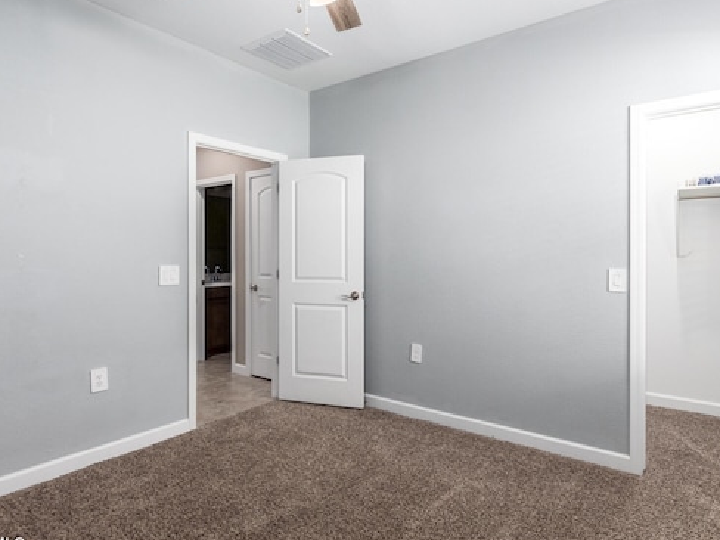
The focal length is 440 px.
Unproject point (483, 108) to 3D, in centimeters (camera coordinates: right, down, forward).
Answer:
(86, -112, 298)

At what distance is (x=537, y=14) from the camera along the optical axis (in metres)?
2.60

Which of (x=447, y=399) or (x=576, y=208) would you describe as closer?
(x=576, y=208)

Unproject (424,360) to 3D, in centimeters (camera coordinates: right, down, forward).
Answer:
(50, 68, 335)

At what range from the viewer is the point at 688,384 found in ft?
11.0

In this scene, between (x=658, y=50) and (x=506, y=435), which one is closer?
(x=658, y=50)

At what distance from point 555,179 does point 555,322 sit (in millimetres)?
895

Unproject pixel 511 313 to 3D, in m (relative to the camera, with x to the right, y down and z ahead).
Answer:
(1.01, 0.29, 2.89)

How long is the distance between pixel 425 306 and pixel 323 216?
1127 mm

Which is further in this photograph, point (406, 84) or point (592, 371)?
point (406, 84)

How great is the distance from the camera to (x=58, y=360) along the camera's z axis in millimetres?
2627

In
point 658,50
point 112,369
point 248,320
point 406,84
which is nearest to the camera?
point 658,50

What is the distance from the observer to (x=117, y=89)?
2.82 m

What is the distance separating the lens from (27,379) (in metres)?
2.52

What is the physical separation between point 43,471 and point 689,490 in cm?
342

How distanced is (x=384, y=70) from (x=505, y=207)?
1.54 metres

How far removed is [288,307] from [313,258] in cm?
48

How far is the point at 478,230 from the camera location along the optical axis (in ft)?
9.94

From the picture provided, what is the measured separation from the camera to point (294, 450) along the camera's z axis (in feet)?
9.37

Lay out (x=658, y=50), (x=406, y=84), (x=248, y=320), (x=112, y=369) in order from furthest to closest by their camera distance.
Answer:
(x=248, y=320)
(x=406, y=84)
(x=112, y=369)
(x=658, y=50)

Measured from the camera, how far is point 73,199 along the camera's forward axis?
2.67 metres

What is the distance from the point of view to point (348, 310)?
3636 millimetres

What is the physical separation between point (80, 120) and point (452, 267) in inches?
97.8
